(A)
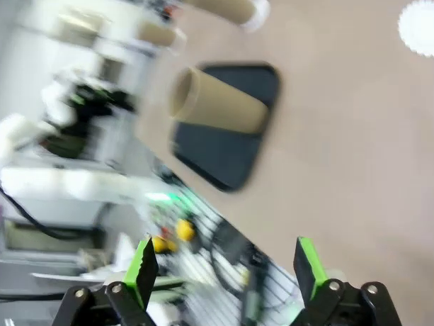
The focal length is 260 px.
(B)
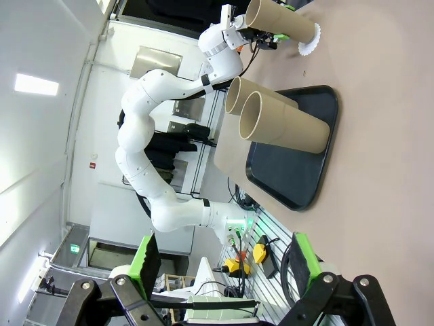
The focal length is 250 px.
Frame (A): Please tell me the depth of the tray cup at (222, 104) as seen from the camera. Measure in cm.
38.6 centimetres.

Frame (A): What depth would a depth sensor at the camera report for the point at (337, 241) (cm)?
31.2 centimetres.

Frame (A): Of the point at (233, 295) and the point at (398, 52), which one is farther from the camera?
The point at (233, 295).

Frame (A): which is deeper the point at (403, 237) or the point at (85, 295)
The point at (403, 237).

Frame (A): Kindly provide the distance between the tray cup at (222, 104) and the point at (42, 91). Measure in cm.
411.5 centimetres.

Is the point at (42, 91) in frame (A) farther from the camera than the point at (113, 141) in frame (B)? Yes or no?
No.

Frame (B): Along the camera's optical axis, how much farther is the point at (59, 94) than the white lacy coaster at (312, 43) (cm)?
248.9 centimetres.

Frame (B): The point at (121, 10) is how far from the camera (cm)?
389.5 centimetres.

